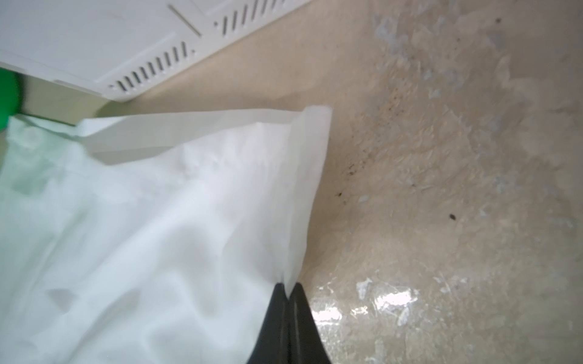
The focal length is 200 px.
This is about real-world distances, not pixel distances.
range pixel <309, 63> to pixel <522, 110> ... 12cm
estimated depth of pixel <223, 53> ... 14cm
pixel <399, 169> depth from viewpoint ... 12cm
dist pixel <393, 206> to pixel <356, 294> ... 6cm
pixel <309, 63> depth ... 13cm
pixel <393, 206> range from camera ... 12cm
